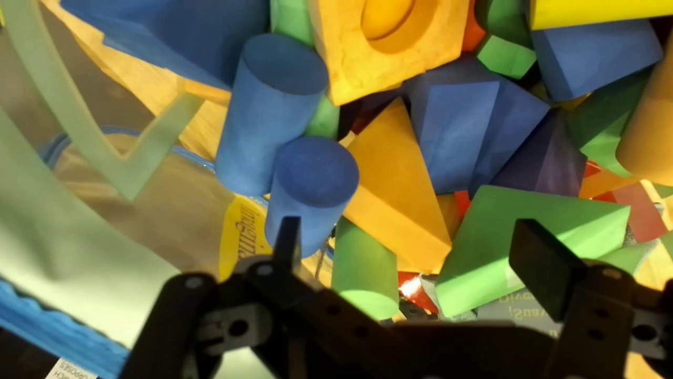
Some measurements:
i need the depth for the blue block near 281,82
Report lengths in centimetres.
16 centimetres.
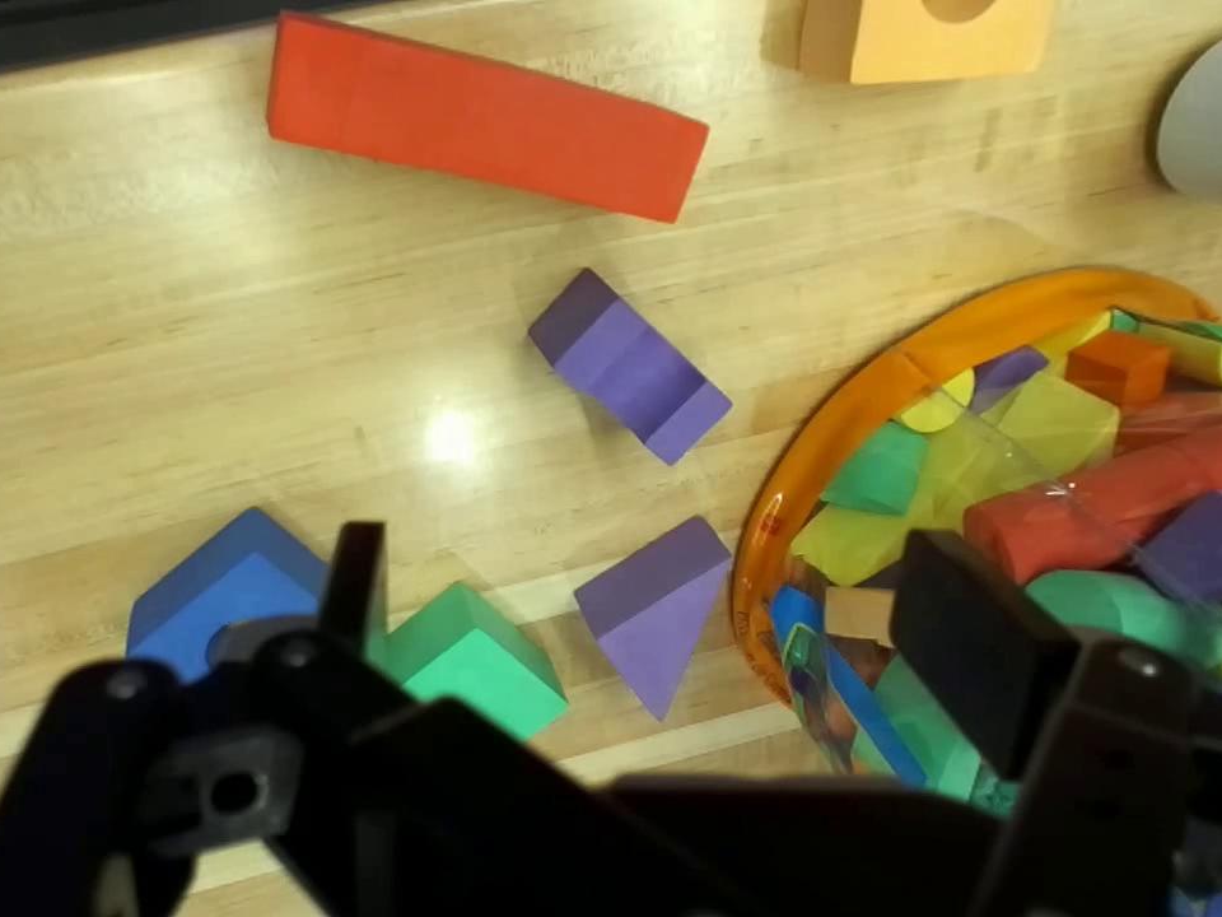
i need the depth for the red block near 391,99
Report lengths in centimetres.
30 centimetres.
